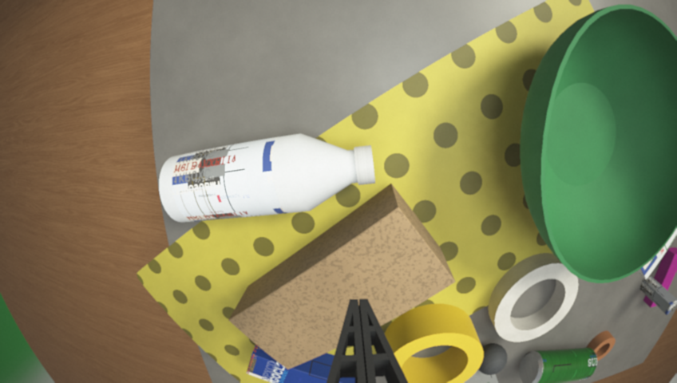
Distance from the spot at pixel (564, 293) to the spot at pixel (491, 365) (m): 0.123 m
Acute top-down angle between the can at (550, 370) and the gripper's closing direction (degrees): 11°
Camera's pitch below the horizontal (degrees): 71°
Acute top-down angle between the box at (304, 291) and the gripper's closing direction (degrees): 40°
